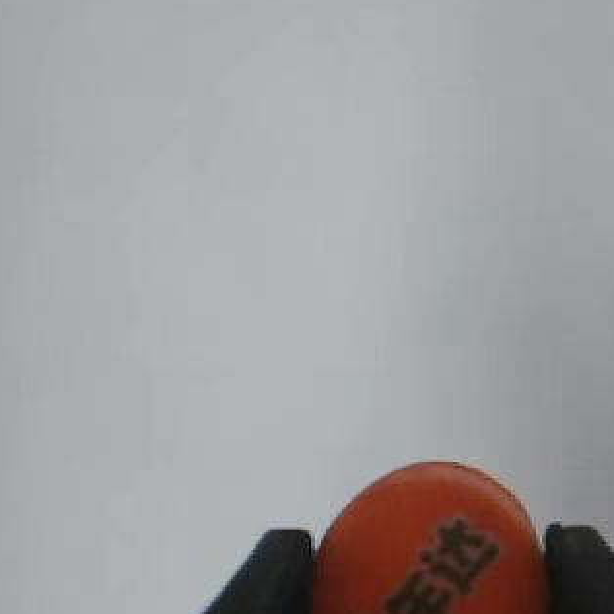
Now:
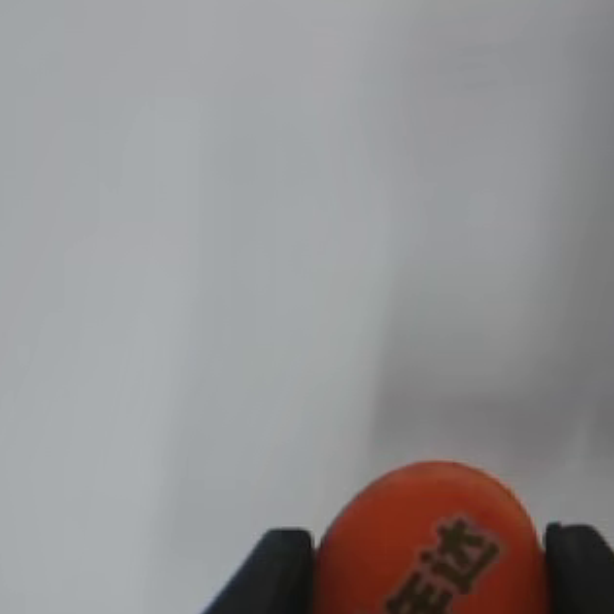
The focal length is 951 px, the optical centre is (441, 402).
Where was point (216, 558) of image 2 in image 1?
out of view
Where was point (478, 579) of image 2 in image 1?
moved
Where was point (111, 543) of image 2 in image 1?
out of view
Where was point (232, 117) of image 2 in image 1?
[204, 496]
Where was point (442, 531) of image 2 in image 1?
moved
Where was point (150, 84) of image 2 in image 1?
[173, 484]
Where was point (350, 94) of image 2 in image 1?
[249, 489]
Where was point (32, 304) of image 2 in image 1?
[118, 566]
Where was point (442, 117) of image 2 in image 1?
[282, 498]
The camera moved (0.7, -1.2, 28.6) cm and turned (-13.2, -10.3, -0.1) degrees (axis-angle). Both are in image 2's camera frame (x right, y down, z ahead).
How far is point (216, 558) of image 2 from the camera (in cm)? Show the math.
Same point in image 1: out of view, so can't triangulate
Estimated depth ~ 16.5 cm
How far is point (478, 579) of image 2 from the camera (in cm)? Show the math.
Same point in image 1: it moved, so can't triangulate
Estimated depth ~ 11.2 cm
